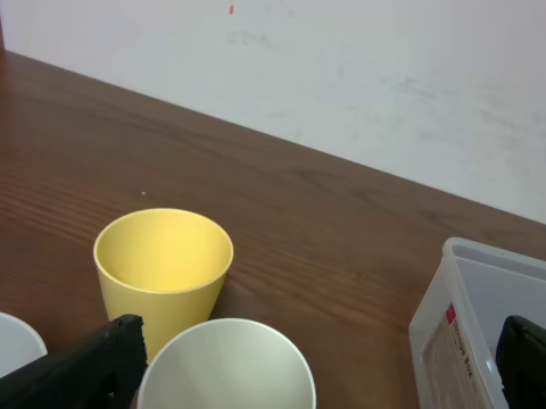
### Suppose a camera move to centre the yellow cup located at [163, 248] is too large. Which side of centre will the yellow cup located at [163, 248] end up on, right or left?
Right

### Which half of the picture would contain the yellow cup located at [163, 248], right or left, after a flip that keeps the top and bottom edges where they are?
Right

